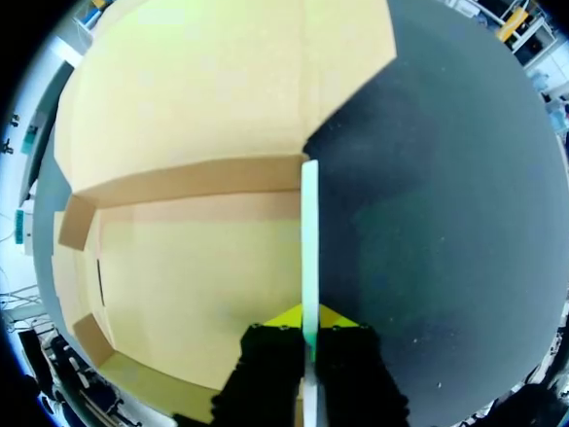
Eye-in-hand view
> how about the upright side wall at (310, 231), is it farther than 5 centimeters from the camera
yes
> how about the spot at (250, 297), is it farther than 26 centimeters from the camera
no
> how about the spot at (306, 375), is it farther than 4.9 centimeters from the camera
yes
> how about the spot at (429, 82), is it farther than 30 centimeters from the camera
no
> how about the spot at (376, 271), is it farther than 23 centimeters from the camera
no
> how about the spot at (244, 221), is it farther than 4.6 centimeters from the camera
yes
